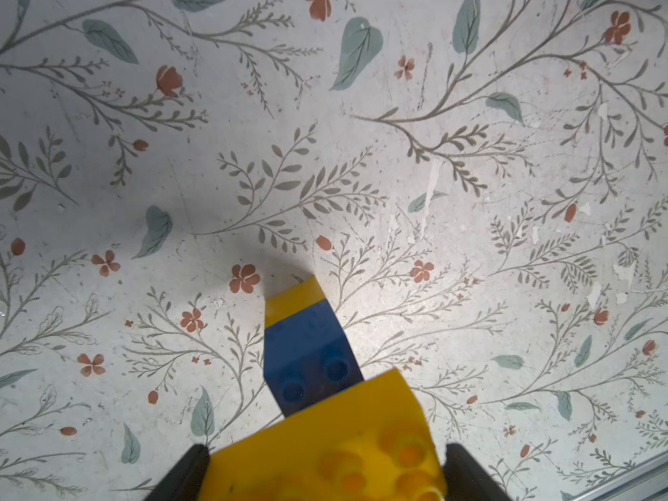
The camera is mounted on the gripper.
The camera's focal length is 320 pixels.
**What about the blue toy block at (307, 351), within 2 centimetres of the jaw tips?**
No.

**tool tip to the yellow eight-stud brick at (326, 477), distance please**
Roughly 0.6 inches.

